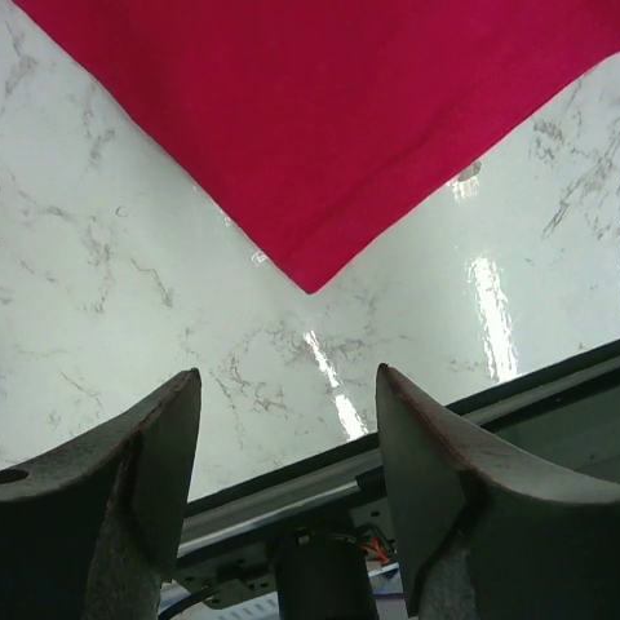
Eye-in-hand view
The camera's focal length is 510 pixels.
gap fingertips the red fabric at (x=319, y=115) - 0.103 meters
